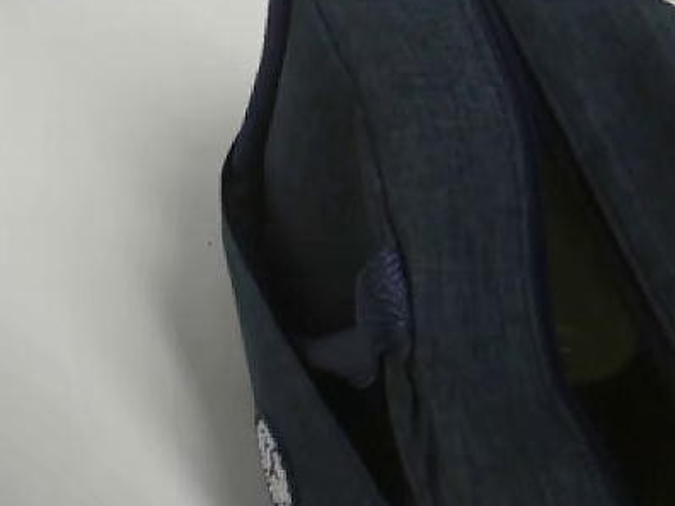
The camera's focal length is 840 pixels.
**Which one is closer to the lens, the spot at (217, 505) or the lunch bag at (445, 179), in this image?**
lunch bag at (445, 179)

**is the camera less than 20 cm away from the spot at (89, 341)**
Nope.

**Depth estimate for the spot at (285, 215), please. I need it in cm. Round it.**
28

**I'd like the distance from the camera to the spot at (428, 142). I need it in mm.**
207

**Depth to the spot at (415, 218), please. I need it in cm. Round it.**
20

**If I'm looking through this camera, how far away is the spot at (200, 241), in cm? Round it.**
41

